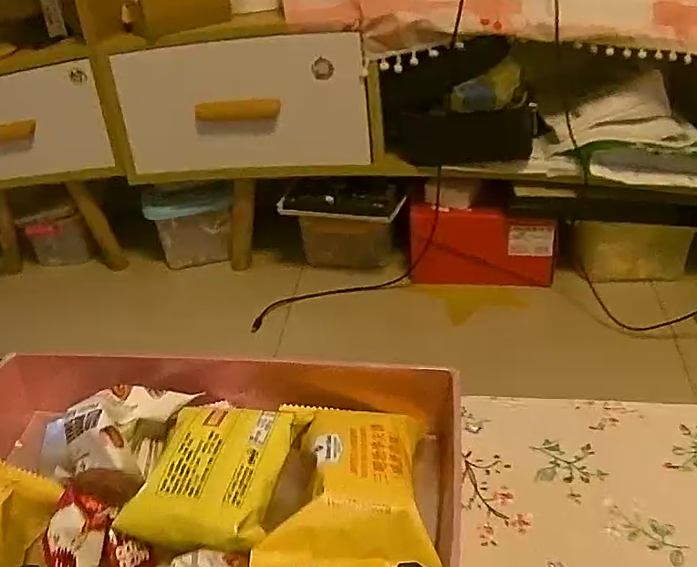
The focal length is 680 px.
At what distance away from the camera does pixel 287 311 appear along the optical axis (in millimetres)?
1024

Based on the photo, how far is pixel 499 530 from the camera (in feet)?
0.970

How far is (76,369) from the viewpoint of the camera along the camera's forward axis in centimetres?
35.4

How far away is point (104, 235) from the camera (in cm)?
112.3

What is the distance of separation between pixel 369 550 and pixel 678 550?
15.9 cm

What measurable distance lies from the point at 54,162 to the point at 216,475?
2.991ft

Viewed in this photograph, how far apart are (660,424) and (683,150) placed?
66.9cm

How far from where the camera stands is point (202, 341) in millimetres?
978

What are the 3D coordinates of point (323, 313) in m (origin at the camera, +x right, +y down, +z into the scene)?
(-0.038, 0.045, 1.019)

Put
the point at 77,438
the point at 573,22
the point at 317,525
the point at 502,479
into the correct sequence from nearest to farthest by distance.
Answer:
1. the point at 317,525
2. the point at 77,438
3. the point at 502,479
4. the point at 573,22

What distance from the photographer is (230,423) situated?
28.5 centimetres

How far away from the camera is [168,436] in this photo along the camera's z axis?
0.291 m

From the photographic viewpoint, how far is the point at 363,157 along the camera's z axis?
0.971 metres

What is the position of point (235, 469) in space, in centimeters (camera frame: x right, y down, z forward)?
(-4.4, 7.3, 25.9)

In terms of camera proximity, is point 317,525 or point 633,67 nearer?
point 317,525

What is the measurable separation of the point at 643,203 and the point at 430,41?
39.6cm

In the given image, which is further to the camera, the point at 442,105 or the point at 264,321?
the point at 264,321

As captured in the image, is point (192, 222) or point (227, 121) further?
point (192, 222)

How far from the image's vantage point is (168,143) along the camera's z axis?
38.79 inches

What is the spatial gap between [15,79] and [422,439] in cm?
90.5

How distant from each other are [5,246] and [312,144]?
61.1cm

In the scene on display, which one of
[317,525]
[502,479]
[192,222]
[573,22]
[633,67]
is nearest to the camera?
[317,525]

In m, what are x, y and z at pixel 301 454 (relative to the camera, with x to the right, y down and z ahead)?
(-0.020, 0.074, 0.289)
